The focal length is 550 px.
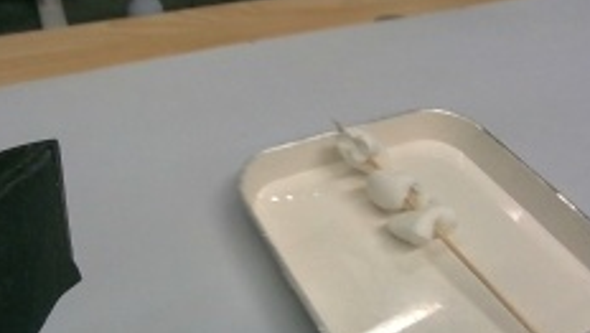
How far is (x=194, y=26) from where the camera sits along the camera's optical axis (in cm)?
44.3

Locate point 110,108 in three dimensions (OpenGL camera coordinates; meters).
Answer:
(-0.111, 0.035, -0.327)

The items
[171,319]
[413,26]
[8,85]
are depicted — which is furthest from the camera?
[413,26]

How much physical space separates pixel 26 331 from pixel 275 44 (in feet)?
1.109

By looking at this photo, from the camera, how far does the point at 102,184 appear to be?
0.920 ft

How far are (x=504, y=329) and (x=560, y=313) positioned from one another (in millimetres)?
30

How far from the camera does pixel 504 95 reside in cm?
38.0

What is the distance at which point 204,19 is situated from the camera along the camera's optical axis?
45.4cm

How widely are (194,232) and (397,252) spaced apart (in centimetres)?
9.7

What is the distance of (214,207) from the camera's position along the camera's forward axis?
277mm

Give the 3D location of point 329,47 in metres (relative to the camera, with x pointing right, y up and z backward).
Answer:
(0.025, 0.088, -0.403)

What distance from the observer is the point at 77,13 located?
1.575 metres

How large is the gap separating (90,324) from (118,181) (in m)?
0.082

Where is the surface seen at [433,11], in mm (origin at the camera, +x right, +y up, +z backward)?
(126, 141, -500)

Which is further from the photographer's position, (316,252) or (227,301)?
(316,252)

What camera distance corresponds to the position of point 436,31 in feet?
1.437

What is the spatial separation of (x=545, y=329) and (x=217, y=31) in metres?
0.315

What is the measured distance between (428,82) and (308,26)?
125 millimetres

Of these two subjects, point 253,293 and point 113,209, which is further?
point 113,209

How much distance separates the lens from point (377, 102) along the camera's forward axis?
1.173 ft

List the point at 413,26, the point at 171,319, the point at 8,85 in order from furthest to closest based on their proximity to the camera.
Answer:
the point at 413,26 > the point at 8,85 > the point at 171,319

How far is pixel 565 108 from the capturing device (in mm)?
377

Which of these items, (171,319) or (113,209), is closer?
(171,319)
